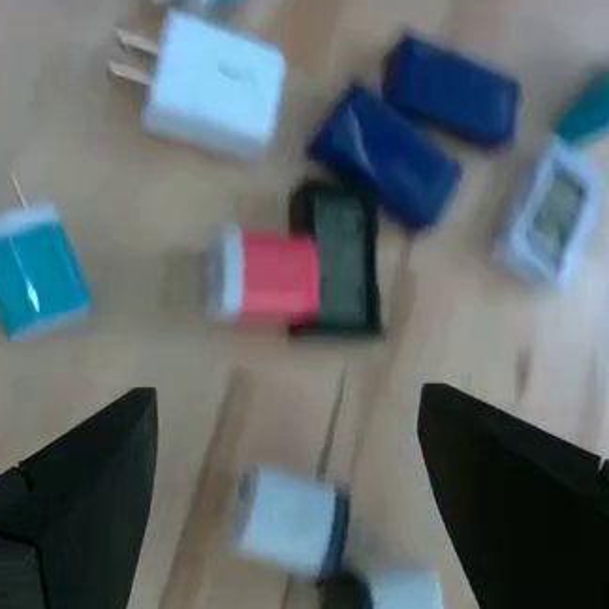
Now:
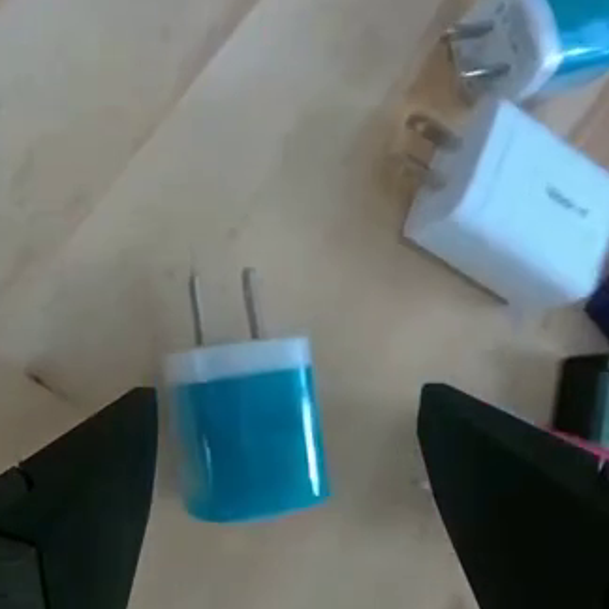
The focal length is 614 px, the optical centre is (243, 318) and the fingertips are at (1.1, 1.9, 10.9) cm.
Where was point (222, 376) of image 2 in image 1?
[1, 238]
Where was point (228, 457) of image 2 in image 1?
[15, 289]
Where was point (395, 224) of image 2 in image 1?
[135, 122]
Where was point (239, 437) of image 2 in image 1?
[21, 274]
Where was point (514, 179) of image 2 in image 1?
[191, 67]
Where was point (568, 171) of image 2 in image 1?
[235, 53]
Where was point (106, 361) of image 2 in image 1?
out of view
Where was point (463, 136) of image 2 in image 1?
[156, 45]
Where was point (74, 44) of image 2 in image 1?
out of view
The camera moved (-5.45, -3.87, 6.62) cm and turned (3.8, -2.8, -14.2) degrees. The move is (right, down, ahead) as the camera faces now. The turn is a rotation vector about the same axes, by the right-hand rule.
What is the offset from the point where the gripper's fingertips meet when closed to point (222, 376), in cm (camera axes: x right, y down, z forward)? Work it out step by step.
Same point in image 1: (1, 238)
Lens distortion: small
Corrected for the turn = (1, 238) rotated by (-3.8, 2.8, 14.2) degrees = (58, 228)
Parallax in x = 58 - 222 = -164 px
Pixels from centre = 58 - 243 = -185 px
Depth = (focal length × move right - pixels from centre × move ahead) / parallax = (614 × (-5.45) - (-185) × 6.62) / (-164) = (-3346.3 - (-1224.7)) / (-164) = -2121.6 / (-164) = 12.9 cm
Right of the camera = (x - centre x) × depth / focal length = (222 - 243) × 12.9 / 614 = -0.4 cm
Down from the camera = (y - centre y) × depth / focal length = (376 - 318) × 12.9 / 614 = 1.2 cm
From the fingertips = (right, down, depth) - fingertips = (-0.4, 1.2, 12.9) - (1.1, 1.9, 10.9) = (-1.5, -0.7, 2.0) cm
Would closing now pinch that exact spot? no
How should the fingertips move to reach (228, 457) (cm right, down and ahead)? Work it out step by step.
Same point in image 1: (15, 289)
Lens distortion: small
Corrected for the turn = (15, 289) rotated by (-3.8, 2.8, 14.2) degrees = (58, 279)
Parallax in y = 279 - 457 = -178 px
Pixels from centre = 279 - 318 = -39 px
Depth = (focal length × move down - pixels from centre × move ahead) / parallax = (614 × (-3.87) - (-39) × 6.62) / (-178) = (-2376.18 - (-258.18)) / (-178) = -2118 / (-178) = 11.9 cm
Right of the camera = (x - centre x) × depth / focal length = (228 - 243) × 11.9 / 614 = -0.3 cm
Down from the camera = (y - centre y) × depth / focal length = (457 - 318) × 11.9 / 614 = 2.7 cm
From the fingertips = (right, down, depth) - fingertips = (-0.3, 2.7, 11.9) - (1.1, 1.9, 10.9) = (-1.4, 0.8, 1.0) cm
Would closing now pinch that exact spot? maybe
